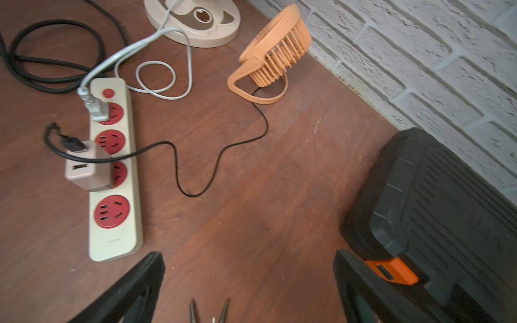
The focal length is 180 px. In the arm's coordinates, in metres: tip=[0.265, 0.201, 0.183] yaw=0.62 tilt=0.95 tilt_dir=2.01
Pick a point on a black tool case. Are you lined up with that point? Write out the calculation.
Black tool case: pixel (428, 214)
Where the gripper would land if it went straight down: (219, 258)
Gap right in the image ~ 0.309 m
Gap up in the image ~ 0.057 m
Image right, in the arm's axes = (cos(yaw), sin(yaw)) = (cos(0.62), sin(0.62)) = (0.814, 0.581)
Image up, in the arm's axes = (-sin(yaw), cos(yaw)) = (-0.581, 0.814)
Move = gap right * image right + gap up * image up = 0.309 * (0.814, 0.581) + 0.057 * (-0.581, 0.814) = (0.218, 0.226) m
Goal = tip + move = (0.265, 0.201) + (0.218, 0.226) = (0.483, 0.427) m
Distance to move = sqrt(0.218**2 + 0.226**2) = 0.314 m
Lined up (within 0.02 m)? 0.314 >= 0.02, so no
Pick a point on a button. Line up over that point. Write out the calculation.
Button: pixel (108, 93)
Where the gripper would land if it went straight down: (219, 258)
Gap right in the image ~ -0.183 m
Gap up in the image ~ 0.203 m
Image right, in the arm's axes = (cos(yaw), sin(yaw)) = (cos(0.62), sin(0.62)) = (0.814, 0.581)
Image up, in the arm's axes = (-sin(yaw), cos(yaw)) = (-0.581, 0.814)
Move = gap right * image right + gap up * image up = -0.183 * (0.814, 0.581) + 0.203 * (-0.581, 0.814) = (-0.267, 0.059) m
Goal = tip + move = (0.265, 0.201) + (-0.267, 0.059) = (-0.002, 0.260) m
Distance to move = sqrt((-0.267)**2 + 0.059**2) = 0.273 m
Lined up before the move (within 0.02 m)? 0.273 >= 0.02, so no
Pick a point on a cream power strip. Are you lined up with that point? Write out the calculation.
Cream power strip: pixel (115, 218)
Where the gripper would land if it went straight down: (219, 258)
Gap right in the image ~ -0.127 m
Gap up in the image ~ 0.039 m
Image right, in the arm's axes = (cos(yaw), sin(yaw)) = (cos(0.62), sin(0.62)) = (0.814, 0.581)
Image up, in the arm's axes = (-sin(yaw), cos(yaw)) = (-0.581, 0.814)
Move = gap right * image right + gap up * image up = -0.127 * (0.814, 0.581) + 0.039 * (-0.581, 0.814) = (-0.126, -0.042) m
Goal = tip + move = (0.265, 0.201) + (-0.126, -0.042) = (0.139, 0.159) m
Distance to move = sqrt((-0.126)**2 + (-0.042)**2) = 0.133 m
Lined up (within 0.02 m)? 0.133 >= 0.02, so no
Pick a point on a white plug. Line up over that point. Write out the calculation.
White plug: pixel (97, 106)
Where the gripper would land if it went straight down: (219, 258)
Gap right in the image ~ -0.177 m
Gap up in the image ~ 0.164 m
Image right, in the arm's axes = (cos(yaw), sin(yaw)) = (cos(0.62), sin(0.62)) = (0.814, 0.581)
Image up, in the arm's axes = (-sin(yaw), cos(yaw)) = (-0.581, 0.814)
Move = gap right * image right + gap up * image up = -0.177 * (0.814, 0.581) + 0.164 * (-0.581, 0.814) = (-0.239, 0.031) m
Goal = tip + move = (0.265, 0.201) + (-0.239, 0.031) = (0.026, 0.232) m
Distance to move = sqrt((-0.239)**2 + 0.031**2) = 0.241 m
Lined up before the move (within 0.02 m)? 0.241 >= 0.02, so no
